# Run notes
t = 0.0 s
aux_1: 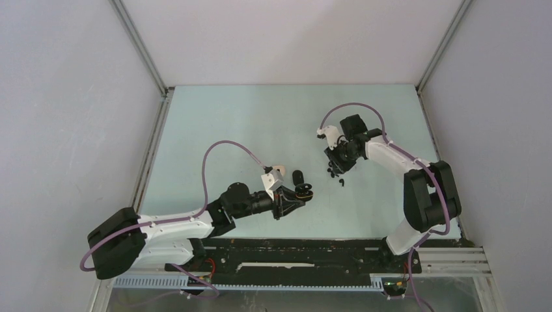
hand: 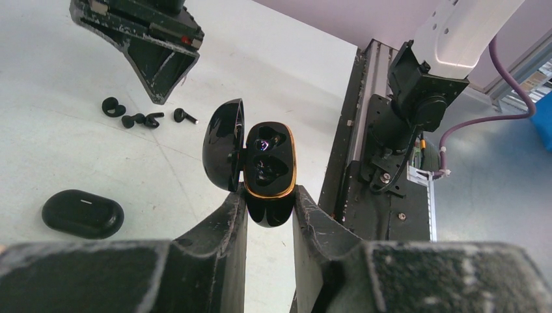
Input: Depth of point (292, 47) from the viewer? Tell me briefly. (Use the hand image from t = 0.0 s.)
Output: It's roughly 539 mm from the lens.
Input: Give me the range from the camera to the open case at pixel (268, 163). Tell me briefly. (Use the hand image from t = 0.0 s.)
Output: I'd say 125 mm.
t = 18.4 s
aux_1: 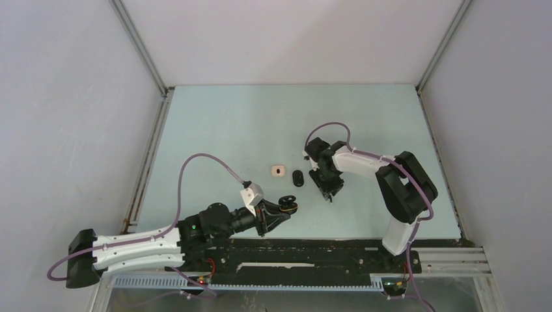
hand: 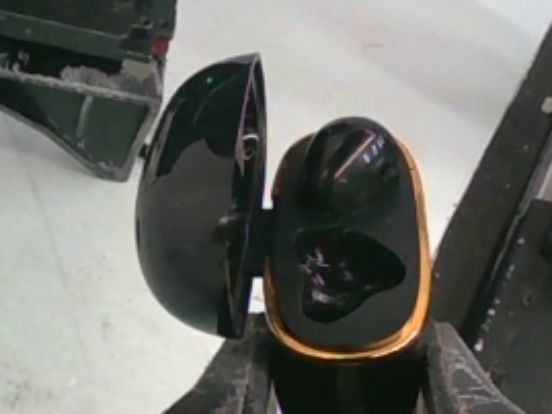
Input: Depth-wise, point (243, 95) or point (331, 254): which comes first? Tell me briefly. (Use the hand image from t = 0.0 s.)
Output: That would be point (331, 254).
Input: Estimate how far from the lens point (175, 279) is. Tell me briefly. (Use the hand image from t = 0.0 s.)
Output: I'd estimate 43 mm.
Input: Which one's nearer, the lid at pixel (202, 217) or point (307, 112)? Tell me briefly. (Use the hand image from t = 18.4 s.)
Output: The lid at pixel (202, 217) is in front.
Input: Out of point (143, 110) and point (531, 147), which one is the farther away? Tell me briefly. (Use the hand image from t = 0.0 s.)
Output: Point (531, 147) is further.
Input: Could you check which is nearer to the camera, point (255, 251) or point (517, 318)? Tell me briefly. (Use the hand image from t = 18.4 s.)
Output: The nearer one is point (255, 251).
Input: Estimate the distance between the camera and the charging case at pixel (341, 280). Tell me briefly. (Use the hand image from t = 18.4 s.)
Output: 120 mm from the camera.
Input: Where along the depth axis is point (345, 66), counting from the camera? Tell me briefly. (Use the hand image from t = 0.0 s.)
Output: Point (345, 66) sits about 551 mm away.
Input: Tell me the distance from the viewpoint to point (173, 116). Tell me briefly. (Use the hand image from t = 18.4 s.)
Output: 124 mm.
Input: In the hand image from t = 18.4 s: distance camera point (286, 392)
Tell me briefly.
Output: That's 123 mm.
